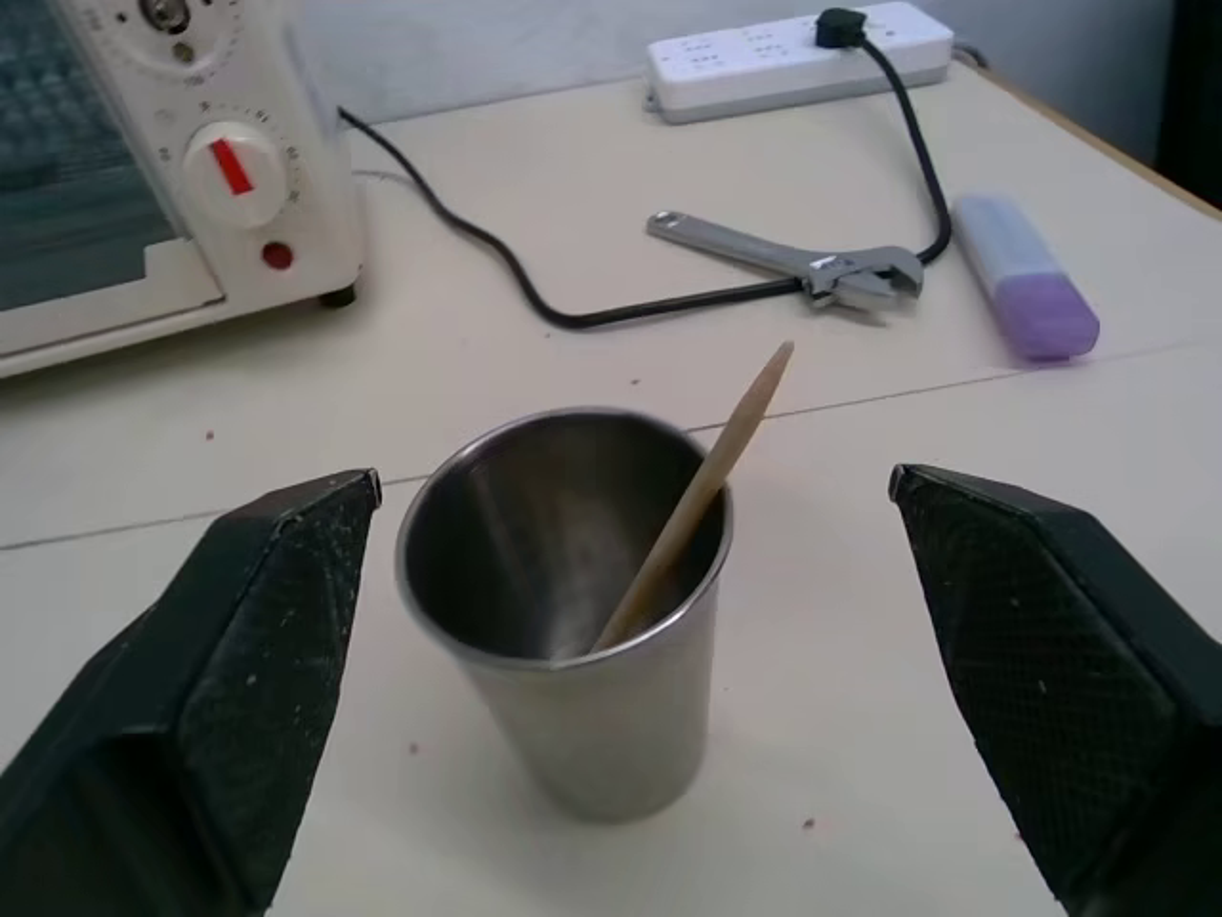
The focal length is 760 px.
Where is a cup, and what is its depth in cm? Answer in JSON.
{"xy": [569, 614], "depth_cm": 19.4}
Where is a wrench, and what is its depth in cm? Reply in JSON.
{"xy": [789, 256], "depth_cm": 35.7}
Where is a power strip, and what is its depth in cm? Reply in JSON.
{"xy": [800, 56], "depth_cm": 50.3}
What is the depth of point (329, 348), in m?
0.378
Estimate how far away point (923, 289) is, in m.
0.339
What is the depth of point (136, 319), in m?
0.340
